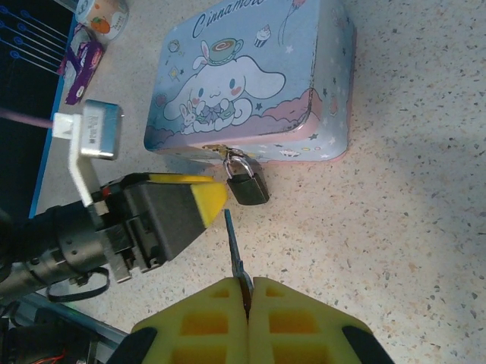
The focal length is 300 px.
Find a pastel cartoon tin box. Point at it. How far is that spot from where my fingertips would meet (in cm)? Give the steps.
Where the fingertips would meet: at (248, 295), depth ≈ 9.3 cm
Pastel cartoon tin box: at (255, 73), depth ≈ 21.1 cm
Forward = object depth − fingertip depth = 21.1 − 9.3 = 11.8 cm
Right of the fingertips ≈ 0.7 cm
Down from the fingertips ≈ -11.4 cm
Straight-line distance = √(forward² + right² + down²) = √(11.8² + 0.7² + (-11.4)²) = 16.4 cm
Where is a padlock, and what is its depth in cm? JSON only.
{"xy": [248, 187], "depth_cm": 25.6}
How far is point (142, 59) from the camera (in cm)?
48.0
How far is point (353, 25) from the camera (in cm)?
24.7
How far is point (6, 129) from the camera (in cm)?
66.3
